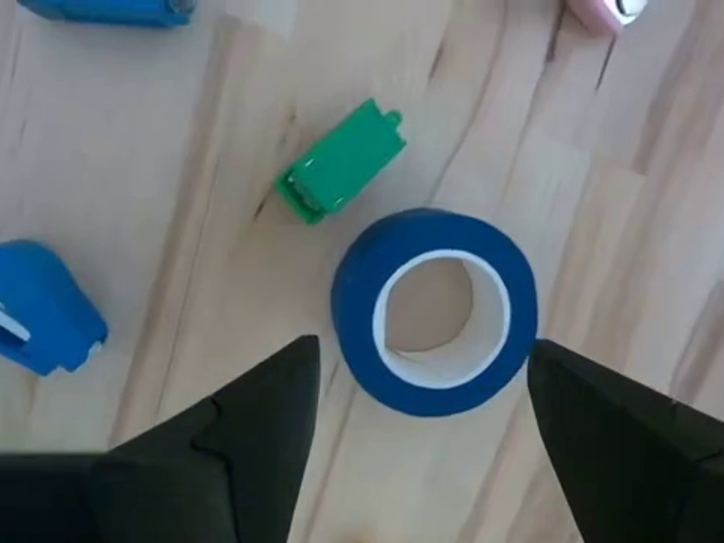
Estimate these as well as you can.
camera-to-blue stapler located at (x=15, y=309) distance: 12.8 centimetres
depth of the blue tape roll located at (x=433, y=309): 16.3 centimetres
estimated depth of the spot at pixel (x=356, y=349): 13.6 centimetres
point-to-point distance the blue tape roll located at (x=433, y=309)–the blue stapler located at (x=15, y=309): 11.9 centimetres
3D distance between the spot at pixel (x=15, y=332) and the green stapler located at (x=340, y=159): 9.7 centimetres
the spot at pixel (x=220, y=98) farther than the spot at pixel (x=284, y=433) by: 6.2 centimetres
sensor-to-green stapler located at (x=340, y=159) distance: 12.9 centimetres
